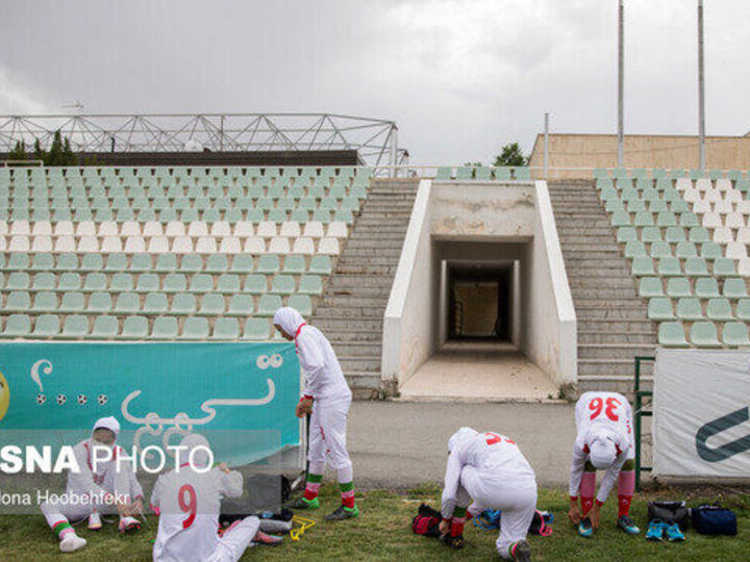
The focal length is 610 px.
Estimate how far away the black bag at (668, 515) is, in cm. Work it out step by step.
Edges: (647, 515), (689, 515)
Actual size: about 31.9 cm
Size in the image = 689 - 647 = 42 px
Distance from the camera = focal length * actual size / size in the image = 610 * 31.9 / 42 = 463.3 cm
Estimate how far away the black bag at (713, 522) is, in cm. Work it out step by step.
Edges: (690, 519), (737, 519)
Actual size: about 34.9 cm
Size in the image = 737 - 690 = 47 px
Distance from the camera = focal length * actual size / size in the image = 610 * 34.9 / 47 = 453.0 cm
